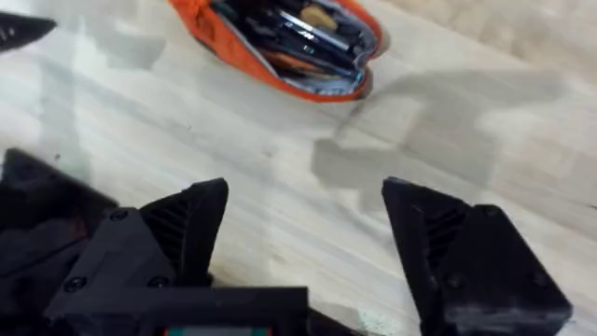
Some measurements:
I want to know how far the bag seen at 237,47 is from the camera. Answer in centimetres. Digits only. 33.3
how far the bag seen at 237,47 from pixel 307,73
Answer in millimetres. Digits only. 80
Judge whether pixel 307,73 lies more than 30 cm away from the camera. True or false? true
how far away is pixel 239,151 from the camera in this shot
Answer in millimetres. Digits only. 445
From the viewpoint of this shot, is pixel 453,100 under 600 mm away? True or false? true
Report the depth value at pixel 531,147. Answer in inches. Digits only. 14.4
